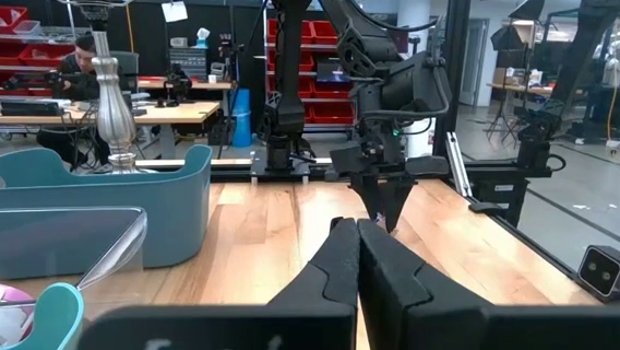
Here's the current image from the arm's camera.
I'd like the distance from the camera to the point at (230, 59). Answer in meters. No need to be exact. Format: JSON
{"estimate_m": 4.40}

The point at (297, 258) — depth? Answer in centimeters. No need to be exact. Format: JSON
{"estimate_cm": 47}

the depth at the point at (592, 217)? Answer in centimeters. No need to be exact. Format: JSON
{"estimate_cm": 251}

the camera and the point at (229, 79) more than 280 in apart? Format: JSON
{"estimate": false}

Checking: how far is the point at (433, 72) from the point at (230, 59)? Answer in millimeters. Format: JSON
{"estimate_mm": 4332}

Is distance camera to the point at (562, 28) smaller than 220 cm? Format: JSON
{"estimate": false}

